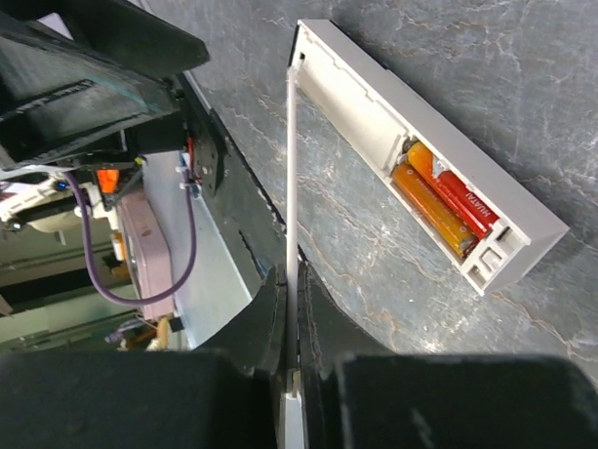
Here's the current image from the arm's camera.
Which is the more faraway one, the remote at <374, 97> or the point at <316, 133>? Answer: the point at <316, 133>
Which is the more faraway one, the point at <563, 215> or the point at <9, 74>? Answer: the point at <9, 74>
Which is the more faraway one, the point at <524, 18> or the point at <484, 126>? Answer: the point at <484, 126>
Which is the more faraway one, the point at <351, 158> or the point at <591, 260>? Answer: the point at <351, 158>
Length of the straight line joining the point at <9, 74> and the remote at <374, 97>? Answer: 0.161 meters
